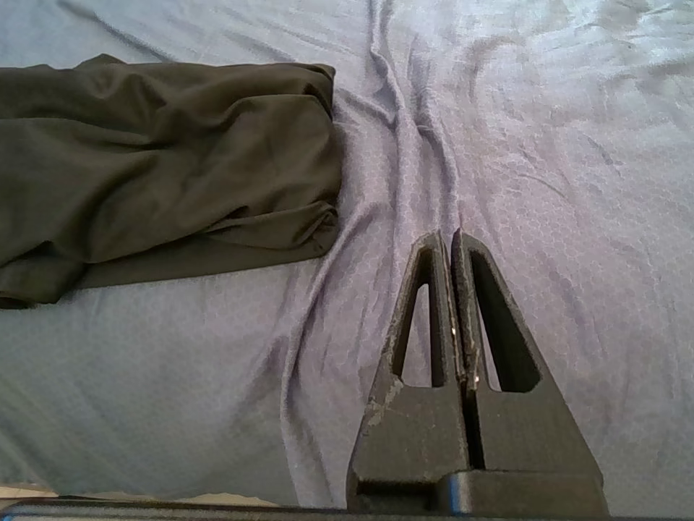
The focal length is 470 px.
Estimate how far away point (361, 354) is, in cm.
28.7
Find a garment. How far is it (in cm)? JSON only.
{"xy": [131, 159], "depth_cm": 30.9}
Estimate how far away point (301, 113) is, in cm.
32.6
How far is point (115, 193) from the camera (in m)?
0.31
